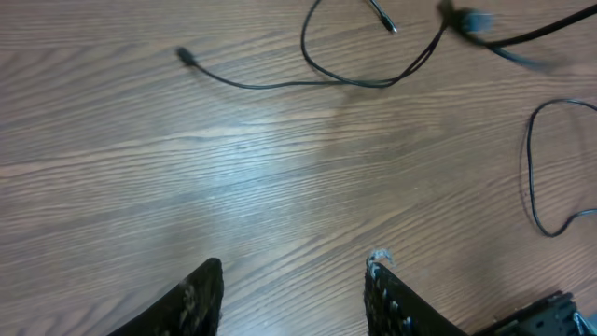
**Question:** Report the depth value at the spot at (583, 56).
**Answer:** 60.5 centimeters.

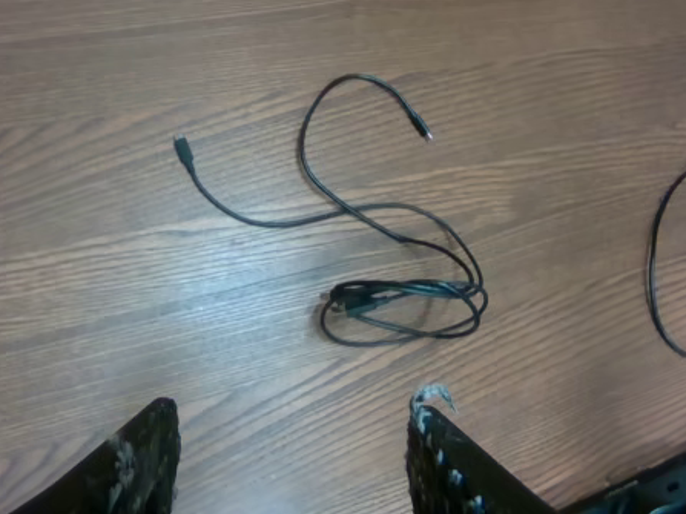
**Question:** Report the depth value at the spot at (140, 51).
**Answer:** 48.5 centimeters.

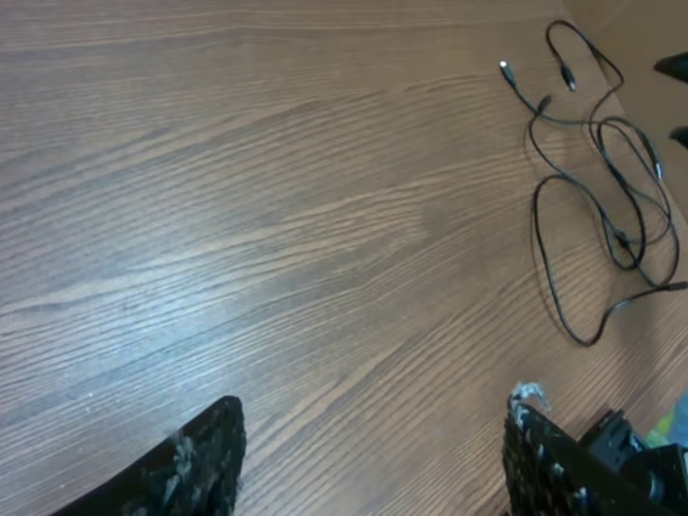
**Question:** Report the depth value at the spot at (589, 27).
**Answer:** 81.9 centimeters.

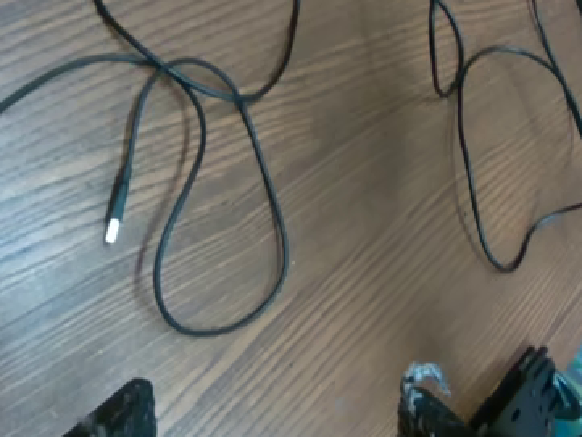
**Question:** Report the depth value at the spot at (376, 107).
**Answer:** 49.2 centimeters.

